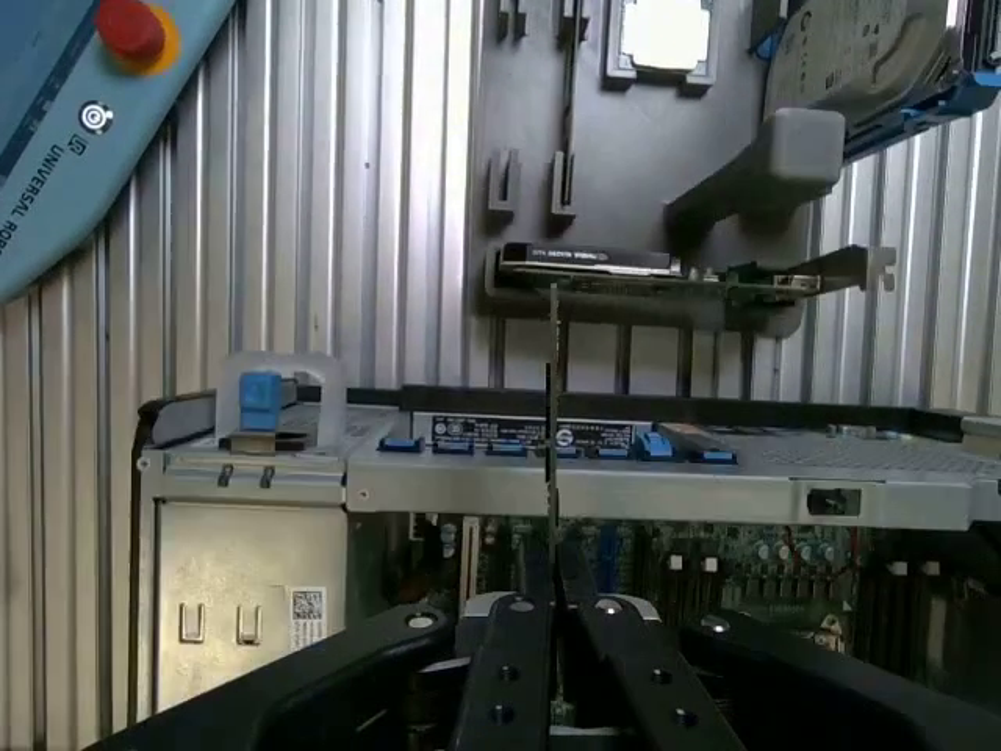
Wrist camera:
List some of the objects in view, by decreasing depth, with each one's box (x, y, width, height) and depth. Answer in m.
1. open metal server chassis: [128, 386, 873, 334], 0.211 m
2. open metal server chassis: [102, 388, 897, 361], 0.093 m

